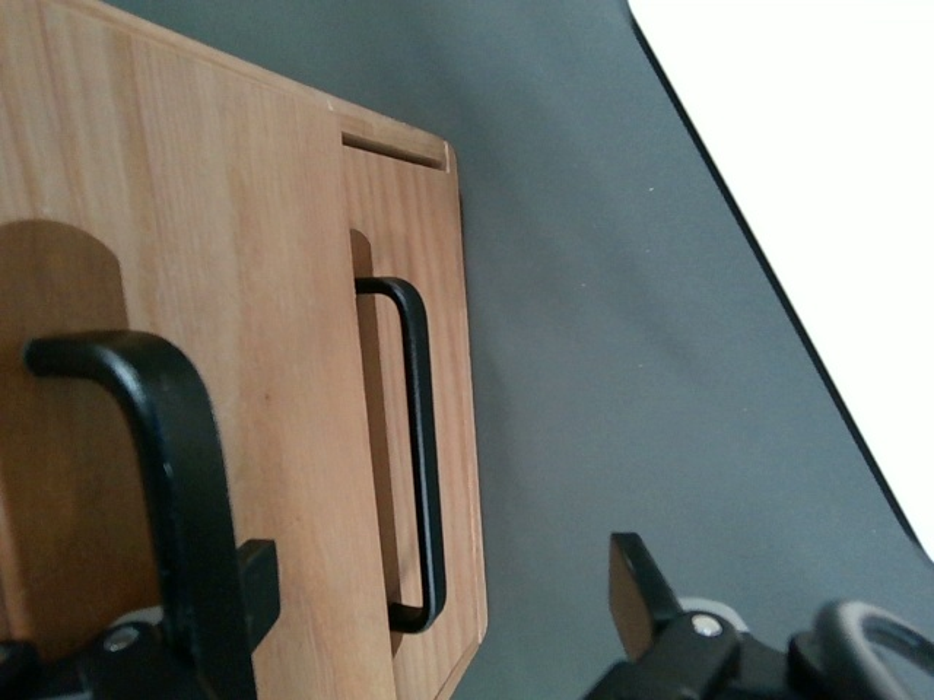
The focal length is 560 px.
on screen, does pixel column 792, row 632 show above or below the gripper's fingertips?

below

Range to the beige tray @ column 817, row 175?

roughly 28.4 cm

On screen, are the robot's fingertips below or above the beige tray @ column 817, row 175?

below

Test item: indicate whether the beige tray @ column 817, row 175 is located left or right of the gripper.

right

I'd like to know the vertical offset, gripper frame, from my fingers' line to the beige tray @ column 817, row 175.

up: 12.5 cm

